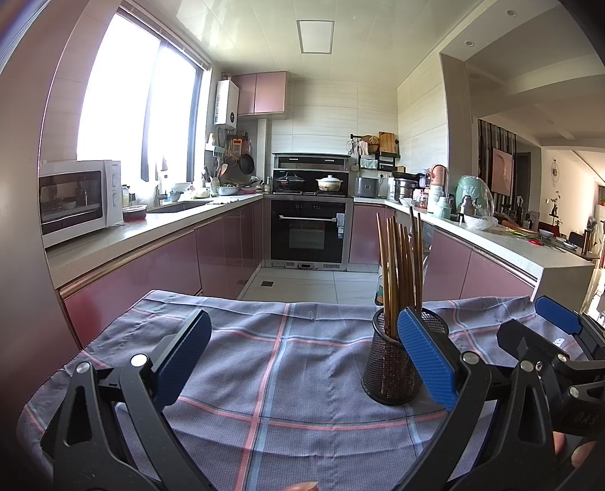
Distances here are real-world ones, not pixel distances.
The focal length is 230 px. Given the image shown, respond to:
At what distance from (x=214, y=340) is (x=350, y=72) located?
2.879 meters

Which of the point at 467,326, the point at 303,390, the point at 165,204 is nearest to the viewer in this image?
the point at 303,390

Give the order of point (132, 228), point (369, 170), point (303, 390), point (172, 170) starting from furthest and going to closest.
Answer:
point (369, 170) > point (172, 170) > point (132, 228) > point (303, 390)

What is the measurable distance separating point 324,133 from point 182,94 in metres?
1.691

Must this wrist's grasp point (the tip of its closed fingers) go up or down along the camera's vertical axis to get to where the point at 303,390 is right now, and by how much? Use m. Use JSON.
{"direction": "down", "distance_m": 0.141}

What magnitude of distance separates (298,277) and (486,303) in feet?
6.503

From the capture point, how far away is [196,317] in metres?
0.097

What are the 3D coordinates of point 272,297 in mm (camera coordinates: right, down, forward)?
(-264, 440, 1895)

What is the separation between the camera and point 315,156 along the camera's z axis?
2589mm

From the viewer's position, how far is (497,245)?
0.641 m

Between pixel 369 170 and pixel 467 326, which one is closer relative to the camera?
pixel 467 326

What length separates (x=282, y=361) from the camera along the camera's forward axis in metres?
0.289

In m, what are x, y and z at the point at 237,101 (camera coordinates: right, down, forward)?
(-0.769, -1.649, 2.236)

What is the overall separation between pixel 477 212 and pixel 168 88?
2586mm

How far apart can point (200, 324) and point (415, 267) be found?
9.71 inches

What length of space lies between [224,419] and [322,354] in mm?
167

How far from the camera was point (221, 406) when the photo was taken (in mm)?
203

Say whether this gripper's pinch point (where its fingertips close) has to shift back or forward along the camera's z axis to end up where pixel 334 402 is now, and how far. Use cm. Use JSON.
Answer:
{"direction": "forward", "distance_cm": 9.3}

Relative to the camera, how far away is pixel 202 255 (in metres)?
1.065

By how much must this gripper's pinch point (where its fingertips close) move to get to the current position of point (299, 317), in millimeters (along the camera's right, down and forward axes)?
(-8, 92, 263)

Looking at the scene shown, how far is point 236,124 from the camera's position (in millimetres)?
2315

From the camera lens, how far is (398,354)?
20.0 cm

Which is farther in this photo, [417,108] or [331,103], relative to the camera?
[331,103]

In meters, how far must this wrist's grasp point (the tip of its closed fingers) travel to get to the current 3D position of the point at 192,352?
0.067

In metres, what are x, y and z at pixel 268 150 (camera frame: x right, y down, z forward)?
(-0.433, -1.153, 2.660)

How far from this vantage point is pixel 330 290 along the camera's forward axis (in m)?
2.069

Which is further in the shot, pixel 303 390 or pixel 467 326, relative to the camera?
pixel 467 326
